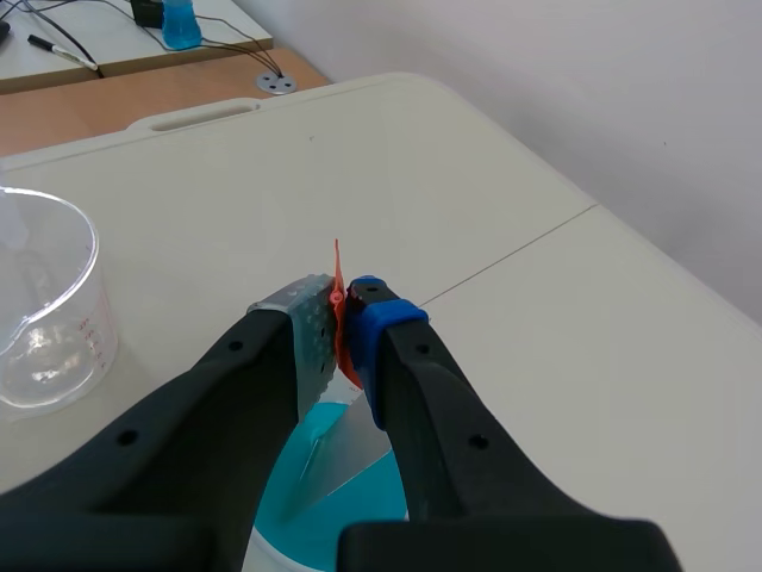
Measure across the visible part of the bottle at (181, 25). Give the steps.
Physical size ≈ 6.0 cm
Edge pixels: (163, 25), (198, 25)
Apparent size = 198 - 163 = 35 px
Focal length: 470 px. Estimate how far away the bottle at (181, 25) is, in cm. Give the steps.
Distance from the camera = focal length × physical size / apparent size = 470 × 6.0 / 35 = 80.6 cm
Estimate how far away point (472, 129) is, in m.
0.487
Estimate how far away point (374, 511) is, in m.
0.228
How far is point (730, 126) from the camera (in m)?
0.459
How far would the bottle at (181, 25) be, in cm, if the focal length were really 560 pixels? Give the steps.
Distance from the camera = focal length × physical size / apparent size = 560 × 6.0 / 35 = 96.0 cm
